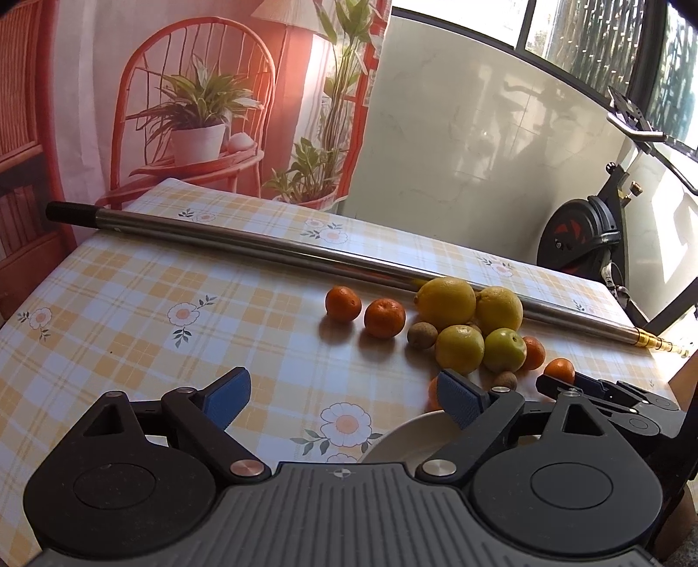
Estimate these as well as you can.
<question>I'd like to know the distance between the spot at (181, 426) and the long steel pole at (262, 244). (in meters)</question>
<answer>0.298 metres</answer>
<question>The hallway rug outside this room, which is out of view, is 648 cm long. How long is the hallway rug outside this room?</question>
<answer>648 cm long</answer>
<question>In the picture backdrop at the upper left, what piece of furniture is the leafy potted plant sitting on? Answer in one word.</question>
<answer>Chair</answer>
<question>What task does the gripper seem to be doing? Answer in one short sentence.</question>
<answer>It seems to be sorting or picking up fruit near a plate.</answer>
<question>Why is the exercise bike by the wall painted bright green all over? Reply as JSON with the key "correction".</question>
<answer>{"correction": "The exercise bike is mostly black, not bright green."}</answer>
